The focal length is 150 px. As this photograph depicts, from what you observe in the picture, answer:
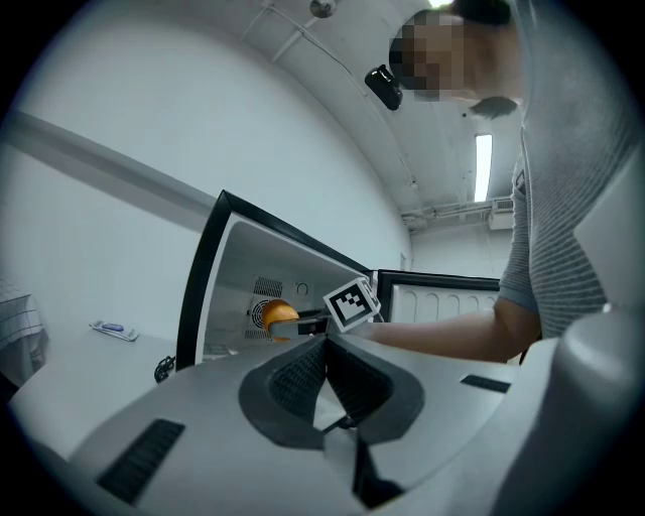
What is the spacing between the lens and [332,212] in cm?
133.4

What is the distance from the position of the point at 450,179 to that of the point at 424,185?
486 mm

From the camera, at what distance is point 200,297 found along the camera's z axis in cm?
14.3

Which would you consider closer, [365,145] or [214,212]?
[214,212]

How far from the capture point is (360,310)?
0.743 ft

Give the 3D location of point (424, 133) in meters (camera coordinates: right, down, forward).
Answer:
(1.415, -1.725, 1.515)

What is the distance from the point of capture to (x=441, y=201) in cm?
248.4

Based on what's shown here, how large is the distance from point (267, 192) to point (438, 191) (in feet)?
9.92

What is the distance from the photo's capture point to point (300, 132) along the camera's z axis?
1.13 metres

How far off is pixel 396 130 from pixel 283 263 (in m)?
2.43

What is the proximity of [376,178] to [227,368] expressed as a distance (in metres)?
2.65

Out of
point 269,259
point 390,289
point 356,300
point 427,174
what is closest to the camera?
point 356,300

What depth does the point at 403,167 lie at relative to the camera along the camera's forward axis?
1.97m

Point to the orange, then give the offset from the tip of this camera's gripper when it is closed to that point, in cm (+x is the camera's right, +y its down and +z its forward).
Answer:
[270,315], offset (-10.8, 5.9, 16.4)

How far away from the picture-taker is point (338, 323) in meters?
0.23

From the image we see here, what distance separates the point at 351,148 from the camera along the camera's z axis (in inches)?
67.84

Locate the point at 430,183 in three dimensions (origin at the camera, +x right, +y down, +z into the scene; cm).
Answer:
(193.9, -132.7, 223.1)
